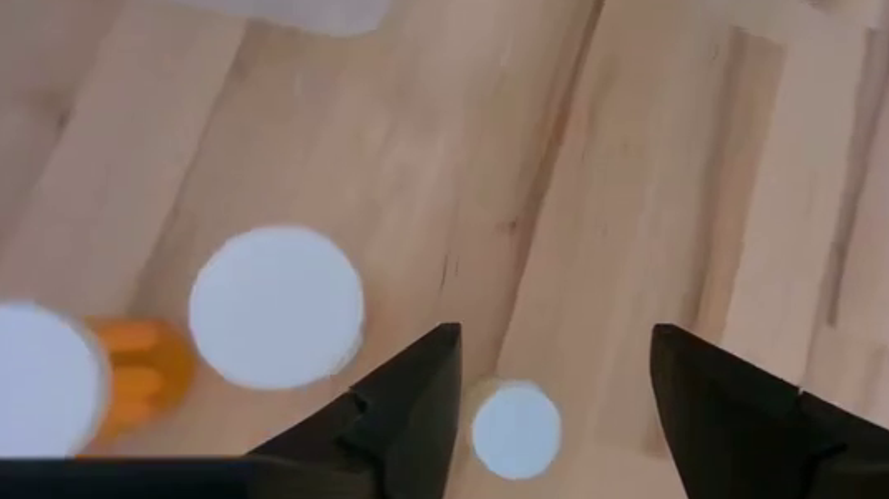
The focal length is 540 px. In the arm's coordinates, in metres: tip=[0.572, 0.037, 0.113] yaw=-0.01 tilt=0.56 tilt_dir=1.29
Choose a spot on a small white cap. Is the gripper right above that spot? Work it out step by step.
Small white cap: at (516, 431)
Where the gripper would land: (494, 348)
Error right in the image ≈ -0.002 m
Error up in the image ≈ -0.023 m
Image right, in the arm's axes = (cos(yaw), sin(yaw)) = (cos(-0.01), sin(-0.01)) = (1.000, -0.010)
Image up, in the arm's axes = (-sin(yaw), cos(yaw)) = (0.010, 1.000)
Move = error right * image right + error up * image up = -0.002 * (1.000, -0.010) + (-0.023) * (0.010, 1.000) = (-0.002, -0.023) m
New position = tip + move = (0.572, 0.037) + (-0.002, -0.023) = (0.570, 0.014) m
Distance to move = sqrt((-0.002)^2 + (-0.023)^2) = 0.023 m
Lined up (within 0.02 m)? 0.023 >= 0.02, so no
